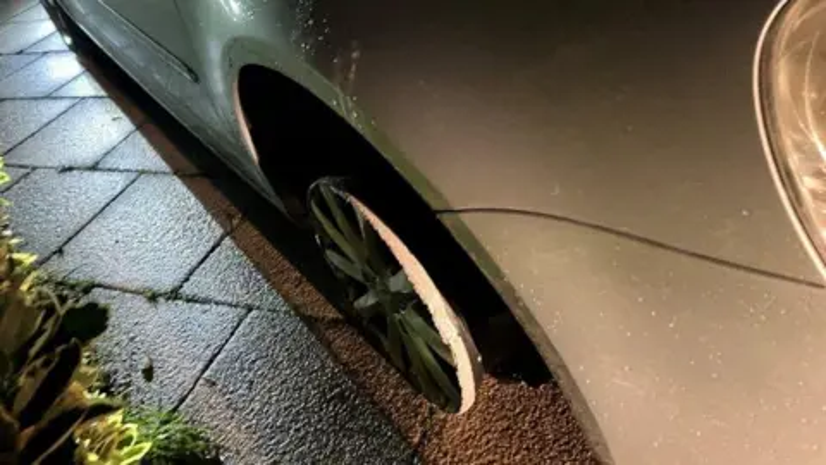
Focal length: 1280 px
Operator: What's larger, the damaged alloy wheel or the green leaf at [52, 384]? Answer in JSON.
Robot: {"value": "damaged alloy wheel"}
Operator: What's the depth of the green leaf at [52, 384] in this frame? [meters] Answer in JSON.
Robot: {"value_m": 1.56}
Operator: What depth would a depth sensor at the camera report for the wet paving stone at [143, 238]? [meters] Answer in JSON.
Robot: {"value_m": 2.46}
